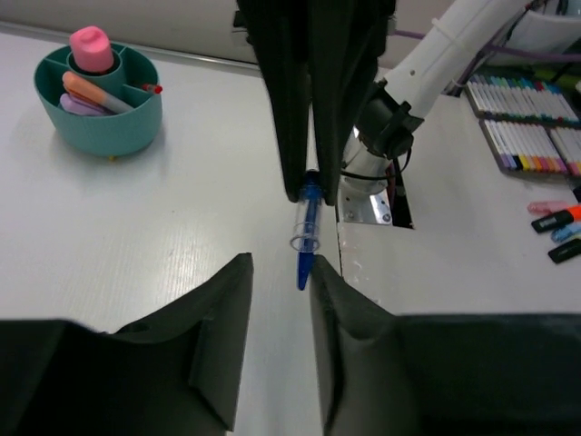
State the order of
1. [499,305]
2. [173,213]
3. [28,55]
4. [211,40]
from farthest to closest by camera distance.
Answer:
[211,40], [28,55], [499,305], [173,213]

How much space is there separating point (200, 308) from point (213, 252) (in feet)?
1.297

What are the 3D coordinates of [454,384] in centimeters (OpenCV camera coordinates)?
(1.4, 1.4, 3.0)

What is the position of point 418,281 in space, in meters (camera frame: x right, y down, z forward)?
(0.181, 0.091, 0.517)

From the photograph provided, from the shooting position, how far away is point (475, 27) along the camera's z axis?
0.384 meters

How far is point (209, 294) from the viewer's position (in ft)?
0.323

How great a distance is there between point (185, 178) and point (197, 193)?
3.2 centimetres

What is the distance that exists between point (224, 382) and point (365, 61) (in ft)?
0.462

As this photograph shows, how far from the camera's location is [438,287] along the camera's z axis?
520 millimetres

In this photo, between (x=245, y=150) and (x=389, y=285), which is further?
(x=245, y=150)

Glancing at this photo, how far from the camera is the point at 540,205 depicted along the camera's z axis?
2.144 ft

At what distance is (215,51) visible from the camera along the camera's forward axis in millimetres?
743

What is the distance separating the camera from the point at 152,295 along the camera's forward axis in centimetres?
42.8

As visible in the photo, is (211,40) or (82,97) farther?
(211,40)

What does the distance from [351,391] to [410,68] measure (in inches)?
17.52

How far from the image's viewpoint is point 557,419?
2.9cm

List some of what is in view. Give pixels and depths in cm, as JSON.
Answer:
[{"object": "pink marker", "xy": [91, 47], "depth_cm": 40.7}, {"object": "teal cup", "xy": [100, 113], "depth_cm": 44.1}, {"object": "pen", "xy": [307, 227], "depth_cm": 13.3}]

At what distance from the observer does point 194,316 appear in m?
0.083
